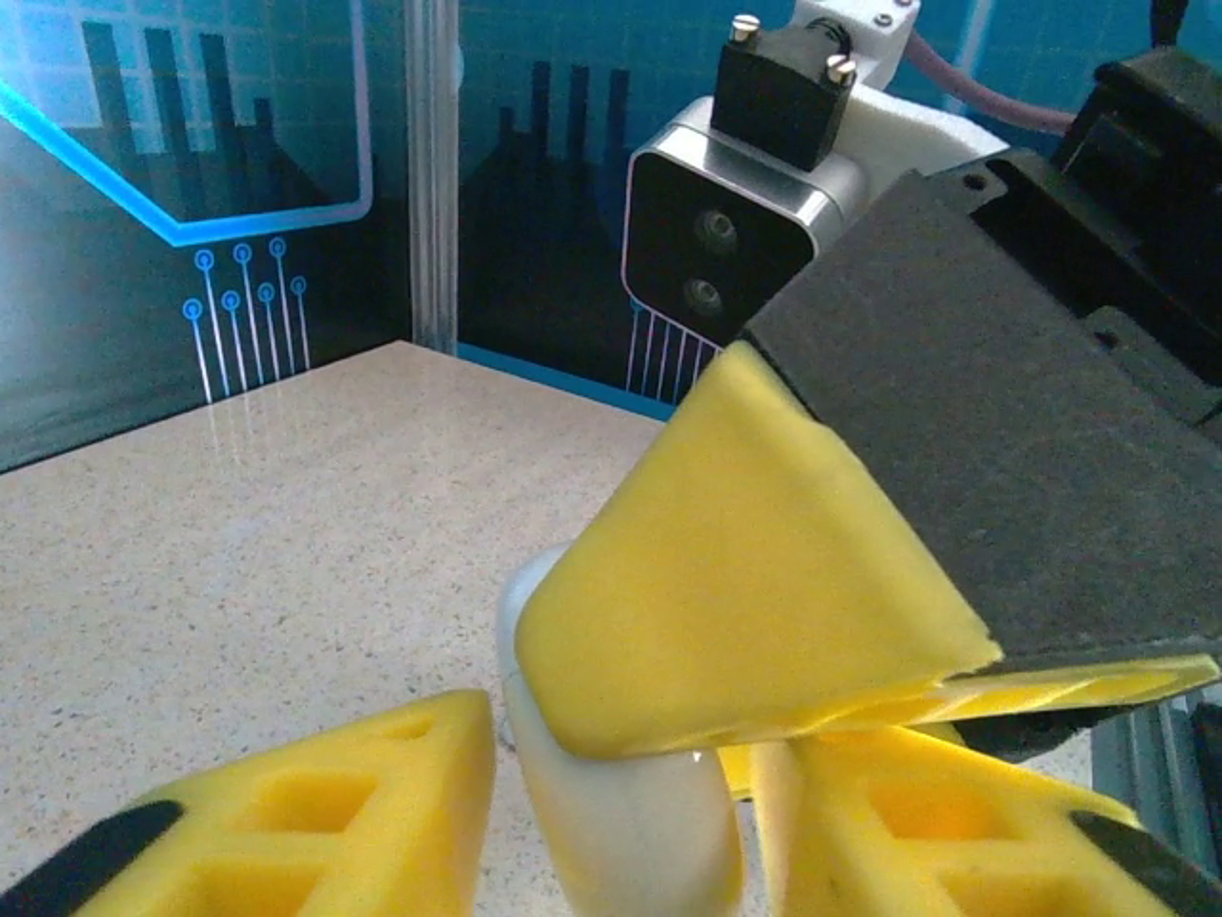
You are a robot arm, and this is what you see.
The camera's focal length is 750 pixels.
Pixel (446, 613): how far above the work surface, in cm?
It's 0.0 centimetres up.
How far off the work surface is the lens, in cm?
It's 29.7 centimetres up.
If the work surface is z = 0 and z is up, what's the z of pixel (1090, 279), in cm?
Its height is 28.0 centimetres.
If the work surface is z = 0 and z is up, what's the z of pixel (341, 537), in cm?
It's 0.0 centimetres up.
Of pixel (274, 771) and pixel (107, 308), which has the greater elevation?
It's pixel (274, 771).
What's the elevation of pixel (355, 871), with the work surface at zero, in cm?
It's 24.3 centimetres up.
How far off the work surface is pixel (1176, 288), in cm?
It's 28.1 centimetres up.
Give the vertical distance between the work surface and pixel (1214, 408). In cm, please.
It's 27.2 centimetres up.
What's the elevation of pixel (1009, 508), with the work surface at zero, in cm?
It's 26.7 centimetres up.
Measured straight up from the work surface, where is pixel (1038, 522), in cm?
Its height is 26.7 centimetres.
